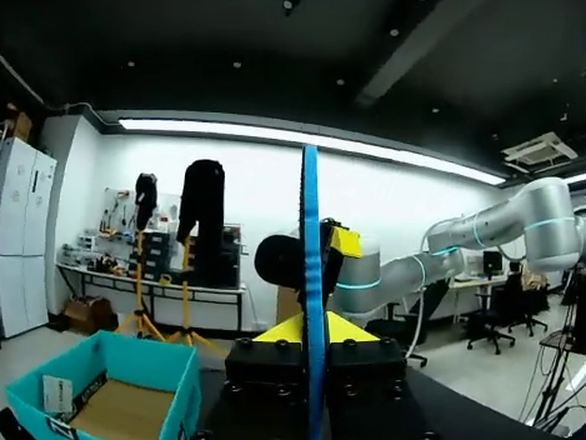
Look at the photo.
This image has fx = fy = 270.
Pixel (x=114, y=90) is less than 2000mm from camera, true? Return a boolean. False
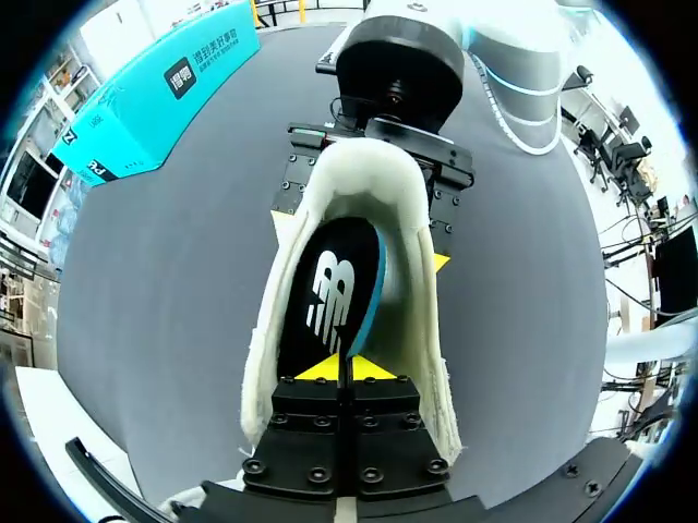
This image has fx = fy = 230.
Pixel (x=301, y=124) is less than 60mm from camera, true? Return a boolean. False
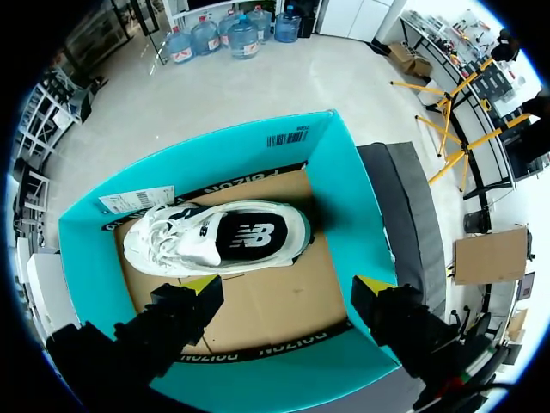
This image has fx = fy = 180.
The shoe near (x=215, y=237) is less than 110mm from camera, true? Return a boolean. False
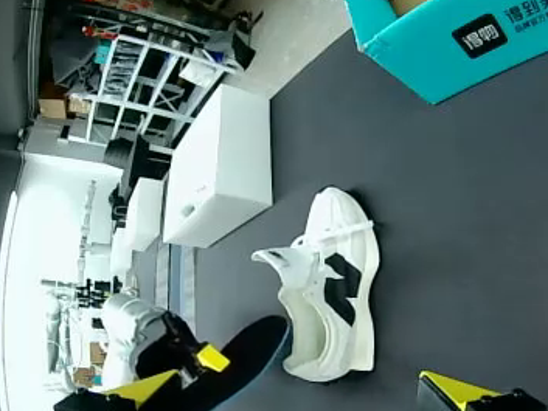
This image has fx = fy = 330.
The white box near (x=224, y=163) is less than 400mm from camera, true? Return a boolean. False
